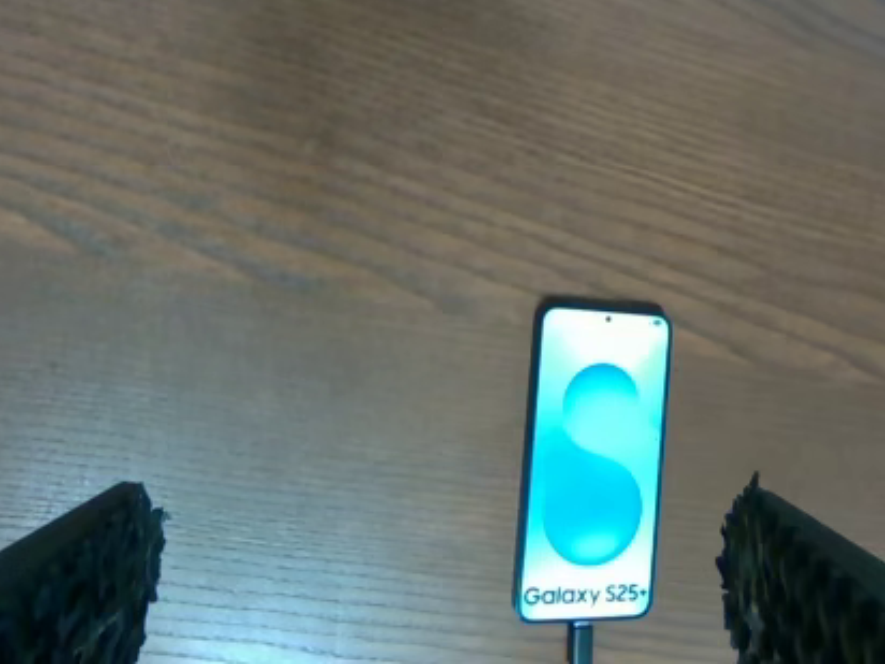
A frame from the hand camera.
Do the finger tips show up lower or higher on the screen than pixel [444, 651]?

Higher

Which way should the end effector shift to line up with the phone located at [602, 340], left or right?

right

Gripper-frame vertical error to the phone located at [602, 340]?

Down by 11.2 cm

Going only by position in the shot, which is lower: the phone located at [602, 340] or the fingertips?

The fingertips

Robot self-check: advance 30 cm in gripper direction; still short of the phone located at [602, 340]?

No

